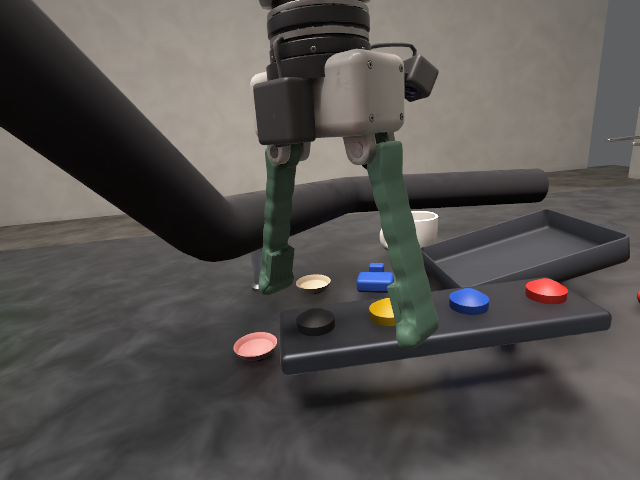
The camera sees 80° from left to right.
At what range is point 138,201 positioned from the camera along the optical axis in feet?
0.979

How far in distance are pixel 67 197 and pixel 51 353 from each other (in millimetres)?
5575

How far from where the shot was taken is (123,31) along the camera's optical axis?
4.627 m

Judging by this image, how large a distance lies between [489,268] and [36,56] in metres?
0.551

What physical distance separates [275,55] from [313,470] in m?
0.282

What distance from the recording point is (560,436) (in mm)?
293

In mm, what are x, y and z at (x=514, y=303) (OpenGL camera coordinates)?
(188, -61, -372)

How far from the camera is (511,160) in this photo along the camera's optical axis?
18.630 ft

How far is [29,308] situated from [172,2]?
514.4 cm

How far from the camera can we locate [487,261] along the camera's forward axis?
1.903 feet

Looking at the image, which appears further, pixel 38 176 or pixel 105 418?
pixel 38 176

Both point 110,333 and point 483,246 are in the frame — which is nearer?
point 110,333

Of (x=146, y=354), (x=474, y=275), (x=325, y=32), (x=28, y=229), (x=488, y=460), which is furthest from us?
(x=28, y=229)

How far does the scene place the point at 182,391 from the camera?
1.240 ft

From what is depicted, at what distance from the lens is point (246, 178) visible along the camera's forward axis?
17.387 ft

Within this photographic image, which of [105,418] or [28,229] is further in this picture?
[28,229]

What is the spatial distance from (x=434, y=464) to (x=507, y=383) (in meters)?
0.120

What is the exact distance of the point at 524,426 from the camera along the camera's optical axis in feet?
0.999

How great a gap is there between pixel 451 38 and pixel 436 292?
565.4 centimetres

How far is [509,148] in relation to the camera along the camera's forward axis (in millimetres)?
5621

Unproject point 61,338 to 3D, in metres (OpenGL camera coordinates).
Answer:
(-0.335, -0.128, -0.498)

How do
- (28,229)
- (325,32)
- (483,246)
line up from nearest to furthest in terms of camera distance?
(325,32), (483,246), (28,229)

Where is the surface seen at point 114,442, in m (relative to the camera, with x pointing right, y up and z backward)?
(-0.172, -0.170, -0.322)
